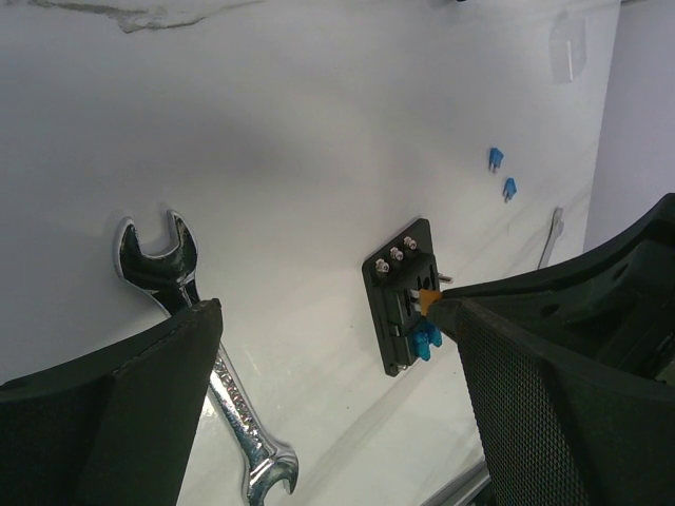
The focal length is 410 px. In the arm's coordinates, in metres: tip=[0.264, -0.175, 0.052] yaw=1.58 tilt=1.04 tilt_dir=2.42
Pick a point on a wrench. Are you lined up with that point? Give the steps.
Wrench: pixel (165, 276)
Spot straight below the gripper: (244, 283)
Error right in the picture ~ -0.037 m
Error up in the picture ~ 0.009 m
Picture right, in the arm's axes = (cos(yaw), sin(yaw)) = (cos(1.58), sin(1.58)) = (-0.009, 1.000)
Picture up, in the arm's axes = (-sin(yaw), cos(yaw)) = (-1.000, -0.009)
Move = error right * picture right + error up * picture up = -0.037 * (-0.009, 1.000) + 0.009 * (-1.000, -0.009) = (-0.009, -0.037) m
New position = tip + move = (0.264, -0.175) + (-0.009, -0.037) = (0.255, -0.212) m
Distance to move = sqrt((-0.009)**2 + (-0.037)**2) = 0.038 m
Lined up (within 0.02 m)? 0.038 >= 0.02, so no
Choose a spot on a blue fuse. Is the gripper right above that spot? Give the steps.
Blue fuse: pixel (496, 155)
Spot straight below the gripper: (244, 283)
Error right in the picture ~ 0.262 m
Error up in the picture ~ 0.065 m
Picture right, in the arm's axes = (cos(yaw), sin(yaw)) = (cos(1.58), sin(1.58)) = (-0.009, 1.000)
Picture up, in the arm's axes = (-sin(yaw), cos(yaw)) = (-1.000, -0.009)
Move = error right * picture right + error up * picture up = 0.262 * (-0.009, 1.000) + 0.065 * (-1.000, -0.009) = (-0.067, 0.261) m
New position = tip + move = (0.264, -0.175) + (-0.067, 0.261) = (0.197, 0.086) m
Distance to move = sqrt((-0.067)**2 + 0.261**2) = 0.269 m
Lined up (within 0.02 m)? 0.269 >= 0.02, so no
